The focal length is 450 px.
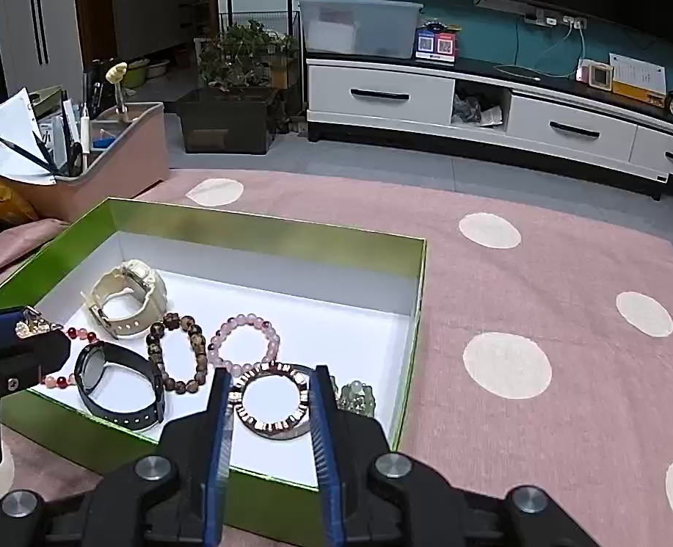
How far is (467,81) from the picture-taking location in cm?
171.7

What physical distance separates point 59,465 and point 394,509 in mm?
255

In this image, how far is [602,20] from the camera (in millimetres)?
1556

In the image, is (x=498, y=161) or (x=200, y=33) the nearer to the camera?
(x=498, y=161)

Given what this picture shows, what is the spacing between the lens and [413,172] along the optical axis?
1717 millimetres

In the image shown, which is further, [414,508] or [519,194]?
[519,194]

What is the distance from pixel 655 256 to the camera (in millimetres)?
468

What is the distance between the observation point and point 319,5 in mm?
1588

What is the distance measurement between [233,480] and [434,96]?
1.781 m

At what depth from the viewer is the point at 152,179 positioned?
0.547 m

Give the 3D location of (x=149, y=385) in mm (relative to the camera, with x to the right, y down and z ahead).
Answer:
(-128, 79, 289)

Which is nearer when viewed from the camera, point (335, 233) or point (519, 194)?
point (335, 233)

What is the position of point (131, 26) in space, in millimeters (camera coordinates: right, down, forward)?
(-1417, -1783, 2645)

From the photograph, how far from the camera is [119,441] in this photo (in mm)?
184

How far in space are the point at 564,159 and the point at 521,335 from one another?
171.8 cm

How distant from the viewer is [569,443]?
267 millimetres

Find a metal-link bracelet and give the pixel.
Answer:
(270, 403)

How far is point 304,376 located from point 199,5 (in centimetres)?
404.1
